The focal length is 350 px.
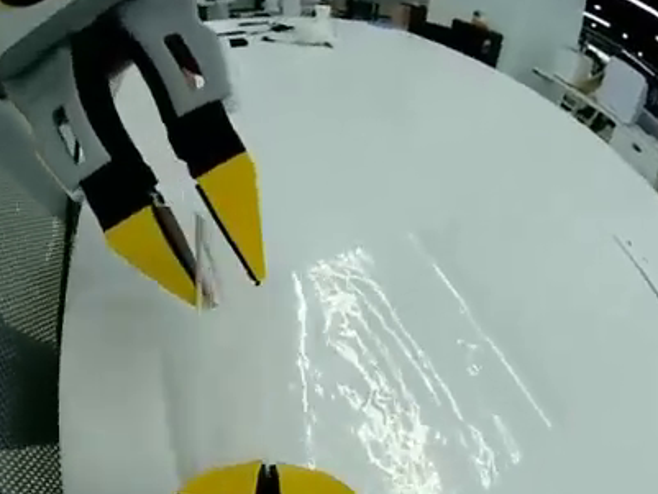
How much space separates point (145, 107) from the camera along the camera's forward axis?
41.0cm

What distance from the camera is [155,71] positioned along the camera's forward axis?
0.105m

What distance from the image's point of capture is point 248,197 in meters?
0.132

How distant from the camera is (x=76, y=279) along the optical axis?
189 millimetres

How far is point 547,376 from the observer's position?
18.8 cm

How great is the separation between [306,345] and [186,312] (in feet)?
0.237

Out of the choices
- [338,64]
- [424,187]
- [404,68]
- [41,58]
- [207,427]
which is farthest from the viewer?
[404,68]

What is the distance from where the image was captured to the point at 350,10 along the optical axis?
4.750 meters

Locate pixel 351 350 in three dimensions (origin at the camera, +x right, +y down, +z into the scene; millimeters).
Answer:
(14, 56, 185)

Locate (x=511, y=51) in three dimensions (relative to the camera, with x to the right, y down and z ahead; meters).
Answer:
(1.464, -1.527, 2.095)

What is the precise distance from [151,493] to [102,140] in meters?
0.154

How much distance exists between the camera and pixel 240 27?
1.006 metres

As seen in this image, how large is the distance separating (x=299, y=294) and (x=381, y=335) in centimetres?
5.5

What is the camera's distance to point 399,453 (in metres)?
0.145

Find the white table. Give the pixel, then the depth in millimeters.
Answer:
(525, 169), 411 millimeters

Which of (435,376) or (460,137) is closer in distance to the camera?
(435,376)

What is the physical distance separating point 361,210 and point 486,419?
7.03 inches

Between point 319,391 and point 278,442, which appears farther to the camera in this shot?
point 319,391
